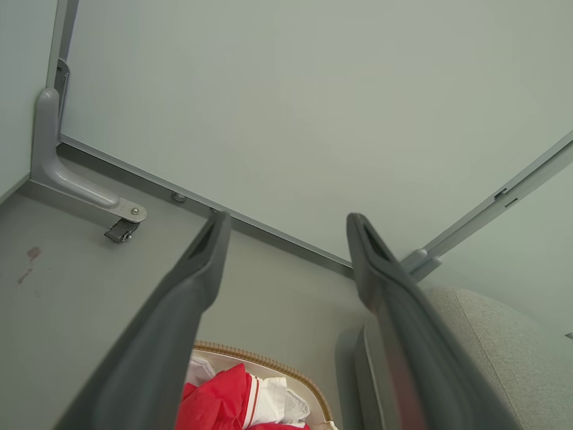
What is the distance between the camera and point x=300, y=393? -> 47.0 cm.
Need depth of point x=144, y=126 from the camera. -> 59.0 cm.
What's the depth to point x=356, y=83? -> 54.7 cm.
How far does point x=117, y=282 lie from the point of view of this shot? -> 55.0 cm.
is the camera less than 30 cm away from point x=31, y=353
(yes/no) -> No.
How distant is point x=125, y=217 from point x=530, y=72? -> 84.2 cm.
